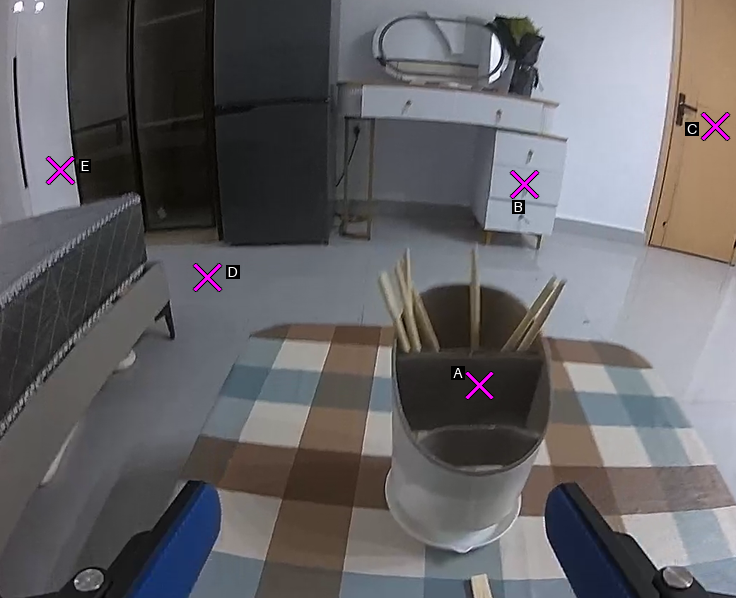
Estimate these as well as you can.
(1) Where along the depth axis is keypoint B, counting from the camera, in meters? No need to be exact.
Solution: 1.8 m
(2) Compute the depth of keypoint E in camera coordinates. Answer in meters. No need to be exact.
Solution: 1.8 m
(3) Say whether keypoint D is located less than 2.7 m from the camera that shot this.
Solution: yes
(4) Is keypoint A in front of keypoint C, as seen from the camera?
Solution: yes
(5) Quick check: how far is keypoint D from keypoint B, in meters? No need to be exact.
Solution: 1.4 m
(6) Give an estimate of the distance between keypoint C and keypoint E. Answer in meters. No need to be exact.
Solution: 3.8 m
